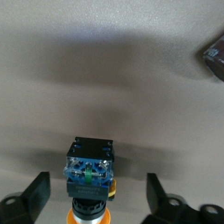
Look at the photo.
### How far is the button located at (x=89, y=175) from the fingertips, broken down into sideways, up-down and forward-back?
0.6 centimetres to the left, 1.6 centimetres up and 2.7 centimetres back

